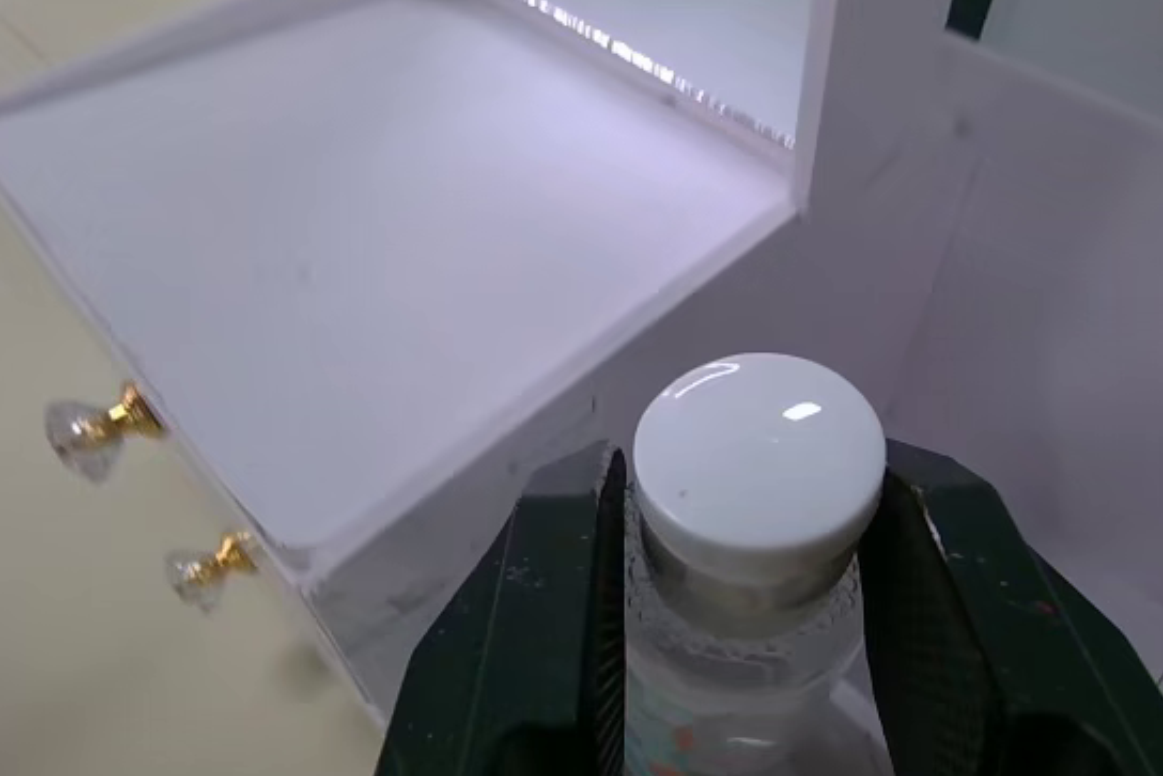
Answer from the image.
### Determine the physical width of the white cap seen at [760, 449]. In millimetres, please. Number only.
25

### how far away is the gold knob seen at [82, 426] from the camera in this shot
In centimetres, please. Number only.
19.8

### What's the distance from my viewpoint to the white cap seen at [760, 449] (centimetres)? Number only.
8.5

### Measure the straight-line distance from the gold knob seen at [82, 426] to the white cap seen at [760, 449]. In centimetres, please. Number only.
18.5

